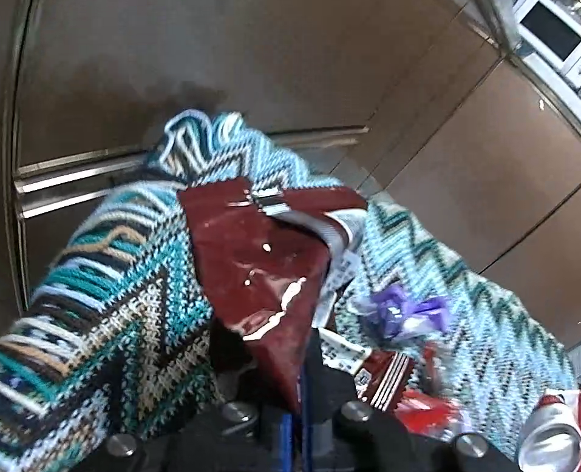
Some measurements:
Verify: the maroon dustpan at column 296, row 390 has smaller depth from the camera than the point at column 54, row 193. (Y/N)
no maroon dustpan visible
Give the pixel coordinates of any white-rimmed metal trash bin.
not in frame
Find a dark red wrapper. Give the pixel, then the depth in mm.
column 263, row 281, 95 mm
